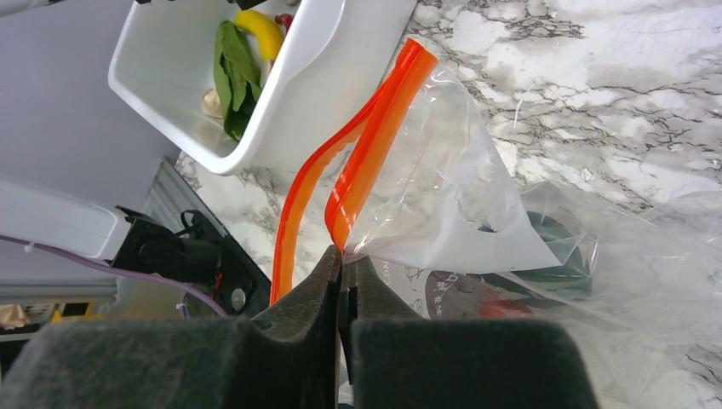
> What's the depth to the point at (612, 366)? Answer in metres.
0.25
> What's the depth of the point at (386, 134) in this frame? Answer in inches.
5
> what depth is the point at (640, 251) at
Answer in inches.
10
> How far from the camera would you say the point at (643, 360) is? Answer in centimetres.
24
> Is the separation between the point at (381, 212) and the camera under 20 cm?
yes
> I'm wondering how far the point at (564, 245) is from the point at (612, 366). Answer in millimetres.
88
